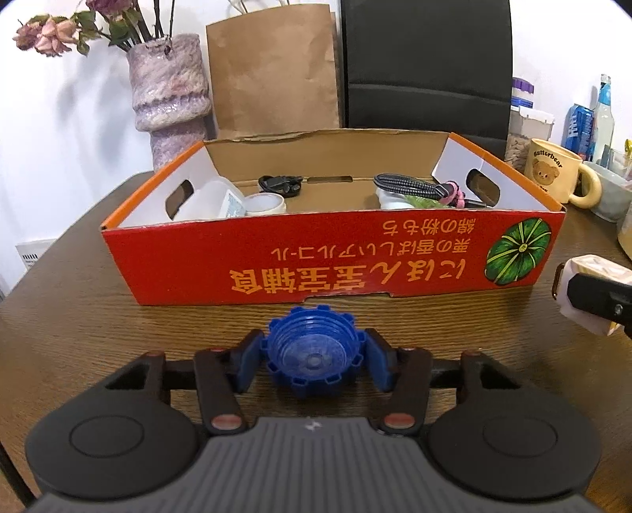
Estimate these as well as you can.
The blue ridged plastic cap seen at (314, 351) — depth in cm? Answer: approx. 14.5 cm
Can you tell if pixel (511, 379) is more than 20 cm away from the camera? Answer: no
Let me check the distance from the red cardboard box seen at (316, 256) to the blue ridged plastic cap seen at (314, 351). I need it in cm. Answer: approx. 5.6 cm
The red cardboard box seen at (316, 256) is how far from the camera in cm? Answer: approx. 17.3 cm
